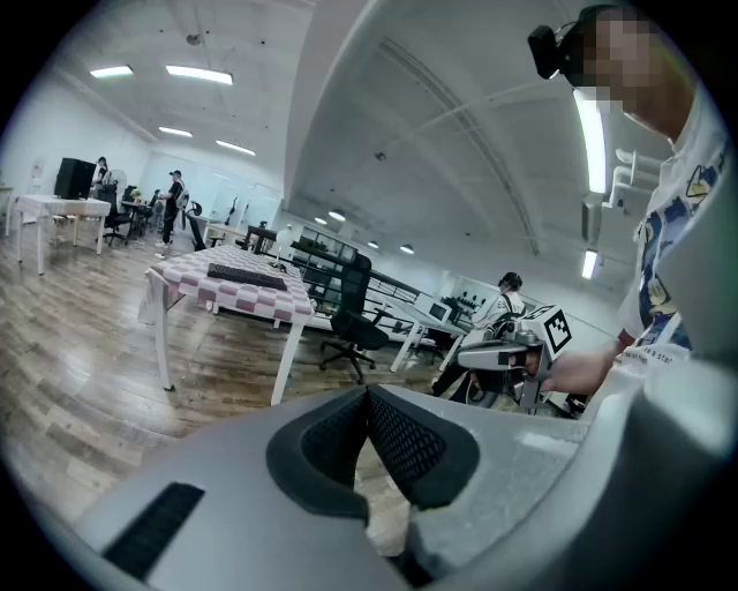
farther target (the surface at (379, 379), the surface at (419, 366)): The surface at (419, 366)
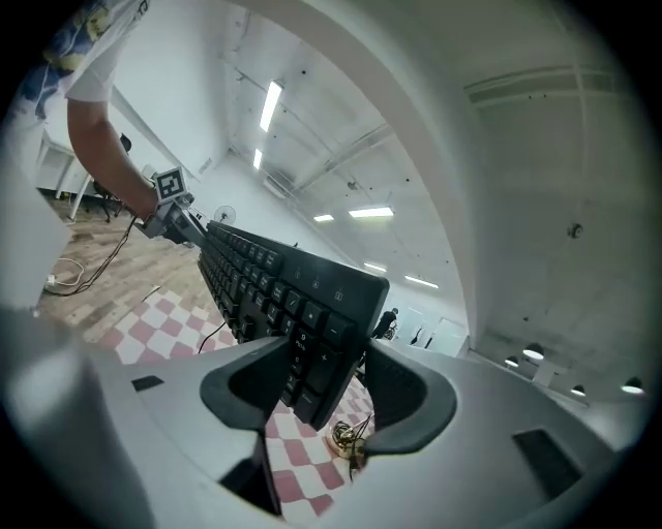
farther target (the surface at (323, 125), the surface at (369, 316)): The surface at (323, 125)
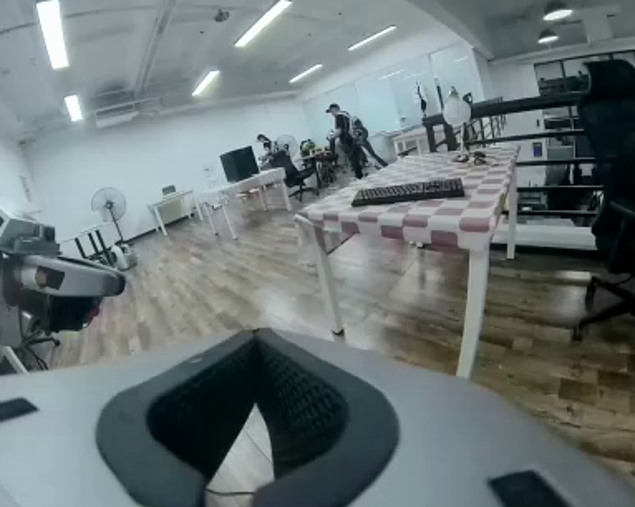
farther target (the surface at (232, 133), the surface at (456, 212)): The surface at (232, 133)
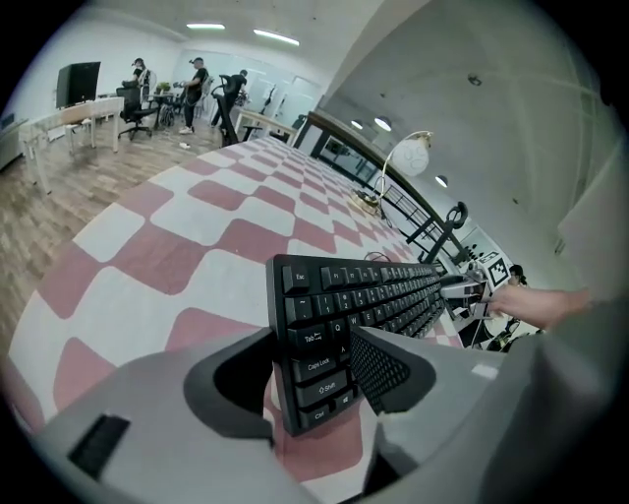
farther target (the surface at (176, 288), the surface at (323, 192)): The surface at (323, 192)
